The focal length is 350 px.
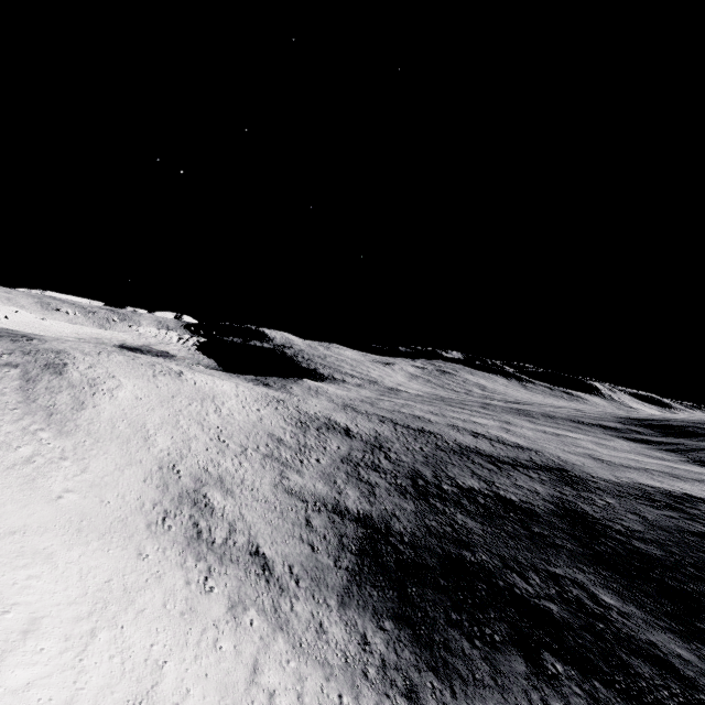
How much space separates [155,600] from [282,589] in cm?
1072

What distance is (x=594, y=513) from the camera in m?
51.0

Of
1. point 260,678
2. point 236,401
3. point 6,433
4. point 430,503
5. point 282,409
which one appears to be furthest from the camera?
point 282,409

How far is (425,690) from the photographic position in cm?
2470

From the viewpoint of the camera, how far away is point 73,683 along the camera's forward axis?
16844mm

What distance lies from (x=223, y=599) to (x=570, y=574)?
115 feet

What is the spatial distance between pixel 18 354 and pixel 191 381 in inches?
983

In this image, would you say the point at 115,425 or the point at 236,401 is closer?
the point at 115,425

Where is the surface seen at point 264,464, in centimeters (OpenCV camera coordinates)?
(-1272, 1624, 5119)

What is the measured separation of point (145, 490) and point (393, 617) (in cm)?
2732

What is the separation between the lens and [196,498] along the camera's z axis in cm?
3894

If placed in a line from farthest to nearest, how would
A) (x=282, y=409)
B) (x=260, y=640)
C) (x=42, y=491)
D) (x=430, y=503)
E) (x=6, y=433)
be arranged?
1. (x=282, y=409)
2. (x=430, y=503)
3. (x=6, y=433)
4. (x=42, y=491)
5. (x=260, y=640)

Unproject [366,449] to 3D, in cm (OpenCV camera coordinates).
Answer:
(260, 1837, 6644)

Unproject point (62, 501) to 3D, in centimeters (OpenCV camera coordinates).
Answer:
(-2459, 1264, 2986)

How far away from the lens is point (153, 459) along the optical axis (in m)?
41.7

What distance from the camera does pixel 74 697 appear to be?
16.2 metres

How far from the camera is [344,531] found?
41812 millimetres

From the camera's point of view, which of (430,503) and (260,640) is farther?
(430,503)

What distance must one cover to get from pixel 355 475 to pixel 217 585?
28.2 metres

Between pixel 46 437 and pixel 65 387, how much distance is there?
1152cm

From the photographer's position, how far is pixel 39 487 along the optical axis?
2986cm

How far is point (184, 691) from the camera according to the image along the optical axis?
1934cm

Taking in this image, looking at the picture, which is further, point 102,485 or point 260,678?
point 102,485
